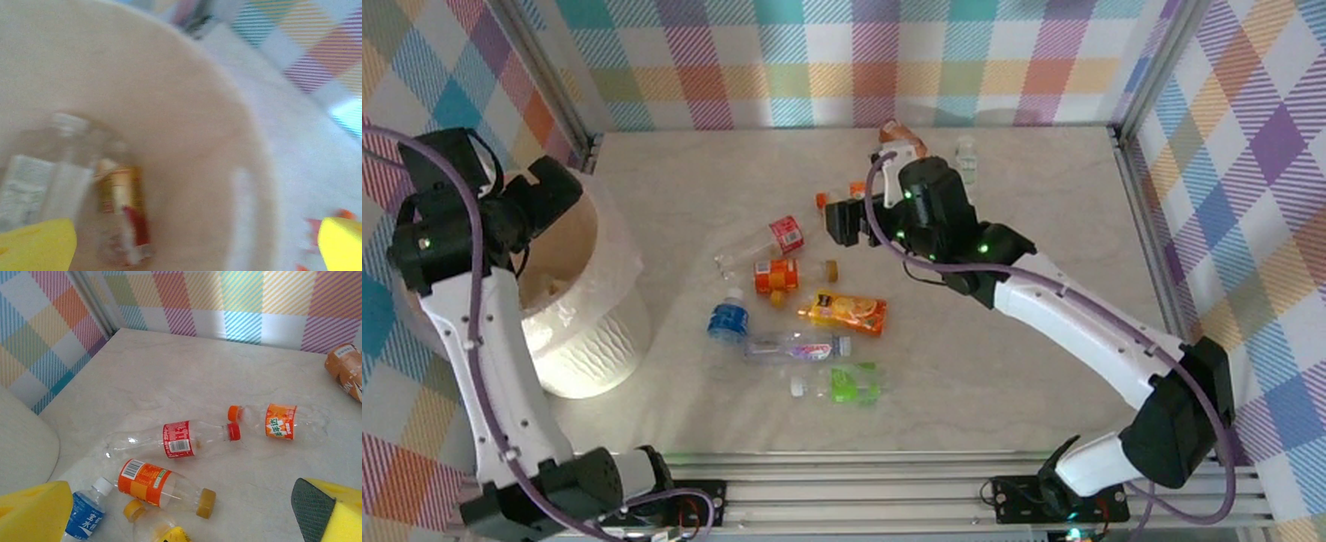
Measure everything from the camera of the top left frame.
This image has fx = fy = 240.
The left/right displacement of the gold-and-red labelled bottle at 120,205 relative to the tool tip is 10.1 cm to the left.
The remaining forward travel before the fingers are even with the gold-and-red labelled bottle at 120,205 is 18.8 cm.
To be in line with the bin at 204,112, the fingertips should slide 0.9 cm to the right.
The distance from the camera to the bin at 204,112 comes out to 21.4 cm.
